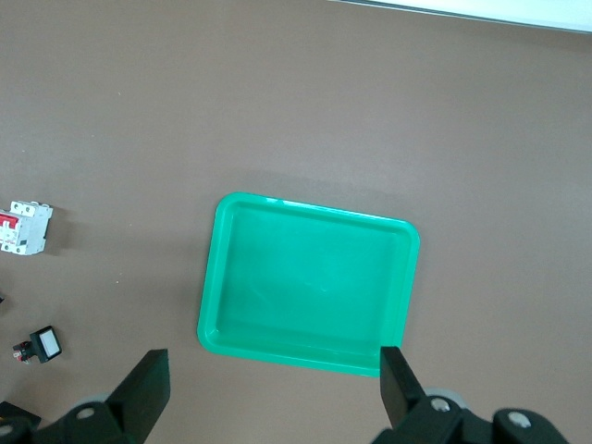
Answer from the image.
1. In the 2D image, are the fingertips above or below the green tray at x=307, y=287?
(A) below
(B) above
A
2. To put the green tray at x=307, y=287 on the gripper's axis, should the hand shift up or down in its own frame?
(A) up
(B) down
B
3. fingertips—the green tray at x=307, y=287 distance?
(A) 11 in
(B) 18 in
B
